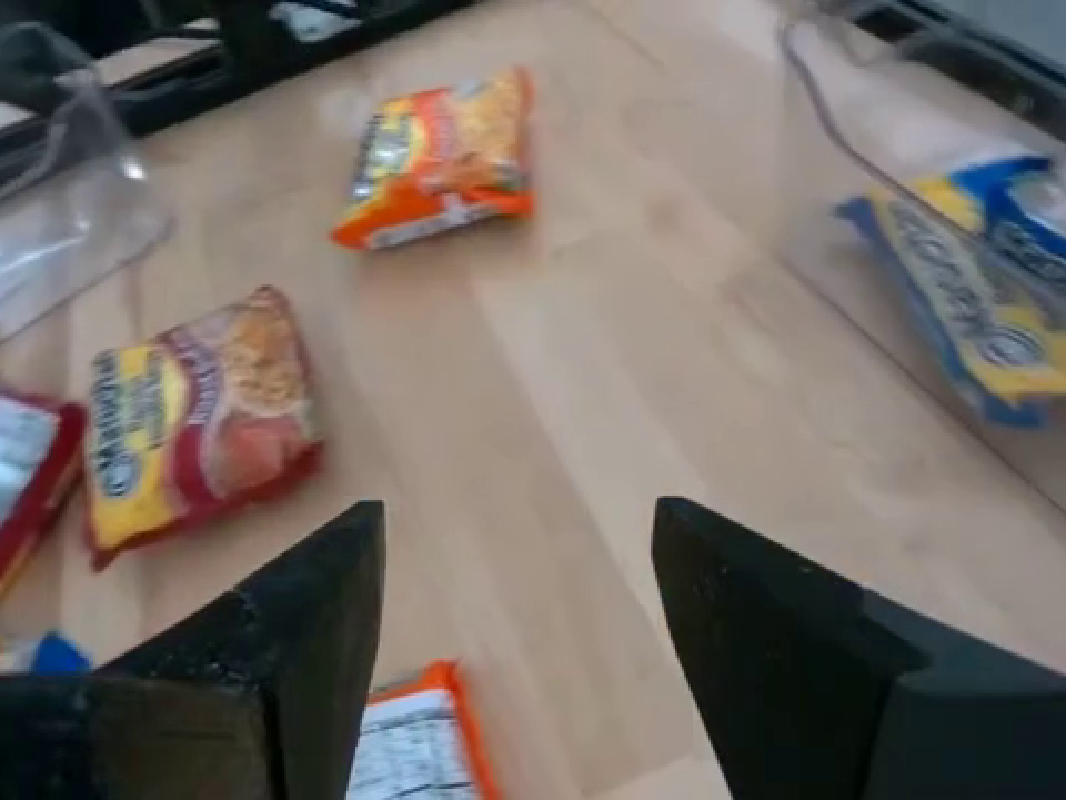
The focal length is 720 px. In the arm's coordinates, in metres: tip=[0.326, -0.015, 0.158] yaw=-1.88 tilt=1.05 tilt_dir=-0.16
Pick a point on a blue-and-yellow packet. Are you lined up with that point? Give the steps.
Blue-and-yellow packet: at (1018, 358)
Going straight down, the gripper lands at: (607, 767)
Gap right in the image ≈ 0.163 m
Gap up in the image ≈ 0.118 m
Image right, in the arm's axes = (cos(yaw), sin(yaw)) = (cos(-1.88), sin(-1.88)) = (-0.304, -0.953)
Image up, in the arm's axes = (-sin(yaw), cos(yaw)) = (0.953, -0.304)
Move = gap right × image right + gap up × image up = 0.163 × (-0.304, -0.953) + 0.118 × (0.953, -0.304) = (0.063, -0.191) m
Goal = tip + move = (0.326, -0.015) + (0.063, -0.191) = (0.389, -0.206) m
Length of the move = √(0.063² + (-0.191)²) = 0.201 m
Lined up (within 0.02 m)? 0.201 ≥ 0.02, so no
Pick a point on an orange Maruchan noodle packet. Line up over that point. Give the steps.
Orange Maruchan noodle packet: at (440, 170)
Going straight down, the gripper lands at: (607, 767)
Gap right in the image ≈ -0.048 m
Gap up in the image ≈ 0.289 m
Image right, in the arm's axes = (cos(yaw), sin(yaw)) = (cos(-1.88), sin(-1.88)) = (-0.304, -0.953)
Image up, in the arm's axes = (-sin(yaw), cos(yaw)) = (0.953, -0.304)
Move = gap right × image right + gap up × image up = -0.048 × (-0.304, -0.953) + 0.289 × (0.953, -0.304) = (0.290, -0.042) m
Goal = tip + move = (0.326, -0.015) + (0.290, -0.042) = (0.616, -0.057) m
Length of the move = √(0.290² + (-0.042)²) = 0.293 m
Lined up to begin with (within 0.02 m)? 0.293 ≥ 0.02, so no
